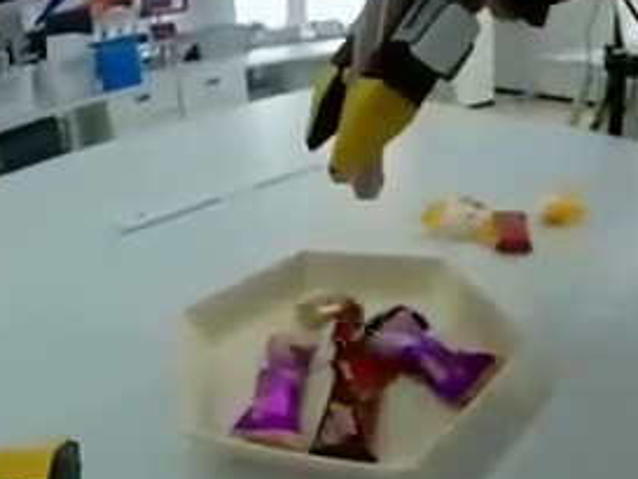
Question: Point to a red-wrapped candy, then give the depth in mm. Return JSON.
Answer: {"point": [349, 344], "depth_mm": 298}

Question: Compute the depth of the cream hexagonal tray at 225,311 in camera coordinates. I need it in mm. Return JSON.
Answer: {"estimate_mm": 345}

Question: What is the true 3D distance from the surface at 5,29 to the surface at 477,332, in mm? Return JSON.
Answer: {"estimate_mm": 7423}

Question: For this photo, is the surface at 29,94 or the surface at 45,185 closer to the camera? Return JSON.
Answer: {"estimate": "surface at 45,185"}

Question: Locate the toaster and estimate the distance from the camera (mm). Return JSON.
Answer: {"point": null, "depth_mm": null}

